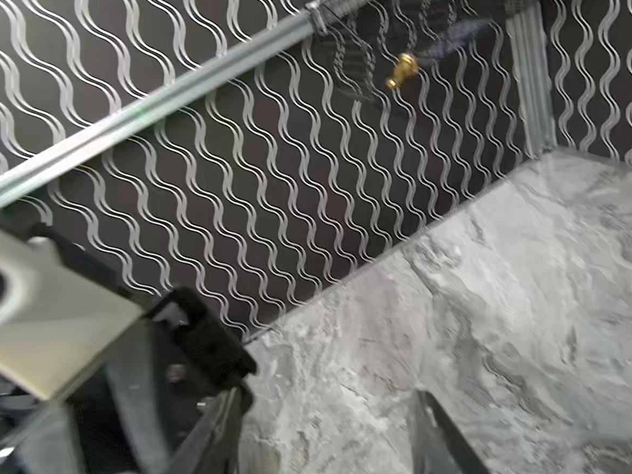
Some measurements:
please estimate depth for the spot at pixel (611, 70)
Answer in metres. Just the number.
0.541
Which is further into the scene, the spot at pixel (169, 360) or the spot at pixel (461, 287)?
spot at pixel (461, 287)
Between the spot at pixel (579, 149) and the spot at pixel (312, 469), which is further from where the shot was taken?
spot at pixel (579, 149)
